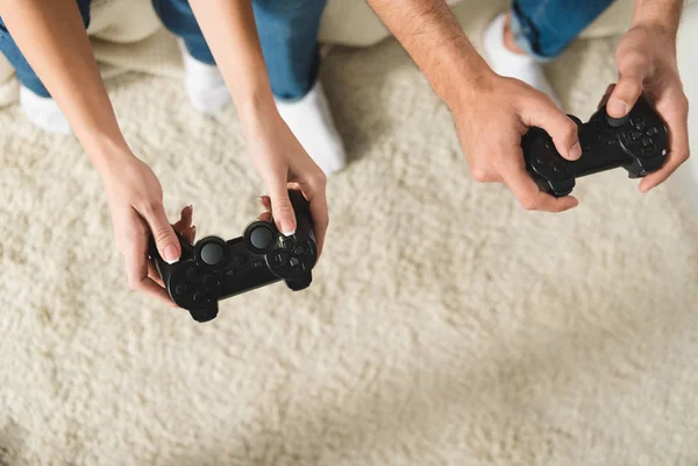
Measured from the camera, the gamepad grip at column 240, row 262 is 85.6 centimeters away.
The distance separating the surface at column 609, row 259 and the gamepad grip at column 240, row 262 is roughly 55.4 centimeters.
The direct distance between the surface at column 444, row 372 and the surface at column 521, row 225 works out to 22.1 centimeters.
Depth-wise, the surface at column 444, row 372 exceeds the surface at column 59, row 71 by 31.1 centimeters.
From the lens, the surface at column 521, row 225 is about 117.8 centimeters away.
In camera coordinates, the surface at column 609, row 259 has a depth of 117.6 centimeters.
